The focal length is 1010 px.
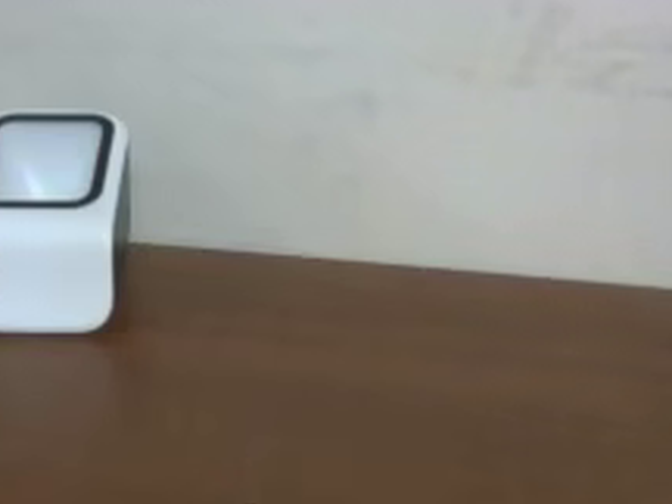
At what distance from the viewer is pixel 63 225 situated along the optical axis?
0.519 m

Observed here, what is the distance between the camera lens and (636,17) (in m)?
0.574

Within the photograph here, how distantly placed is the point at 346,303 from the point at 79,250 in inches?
6.26

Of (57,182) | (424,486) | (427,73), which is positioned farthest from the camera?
(427,73)

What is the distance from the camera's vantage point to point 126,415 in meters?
0.465

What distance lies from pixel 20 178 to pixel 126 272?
9.6 cm

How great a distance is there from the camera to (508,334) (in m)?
0.560

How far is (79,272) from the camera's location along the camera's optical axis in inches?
20.60

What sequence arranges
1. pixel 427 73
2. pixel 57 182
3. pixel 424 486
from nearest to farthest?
pixel 424 486 → pixel 57 182 → pixel 427 73

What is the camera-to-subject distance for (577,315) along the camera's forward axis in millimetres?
584

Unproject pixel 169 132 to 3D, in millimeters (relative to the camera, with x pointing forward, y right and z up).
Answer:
(632, -105, 73)

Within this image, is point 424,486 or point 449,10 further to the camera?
point 449,10

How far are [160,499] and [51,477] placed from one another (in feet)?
0.165

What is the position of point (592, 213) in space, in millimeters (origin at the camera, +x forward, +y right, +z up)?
(618, 149, 21)

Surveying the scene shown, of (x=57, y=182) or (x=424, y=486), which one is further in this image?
(x=57, y=182)

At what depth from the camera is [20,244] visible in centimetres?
51.6

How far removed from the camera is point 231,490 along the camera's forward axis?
414mm

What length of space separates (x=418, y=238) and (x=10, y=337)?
0.836 ft

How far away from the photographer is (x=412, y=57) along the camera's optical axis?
0.597m

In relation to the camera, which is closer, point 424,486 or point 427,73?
point 424,486

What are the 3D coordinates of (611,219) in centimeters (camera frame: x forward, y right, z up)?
(61.8, 16.0, 1.8)

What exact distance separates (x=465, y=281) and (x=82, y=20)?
27.9cm

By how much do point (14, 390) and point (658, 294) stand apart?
0.377 metres
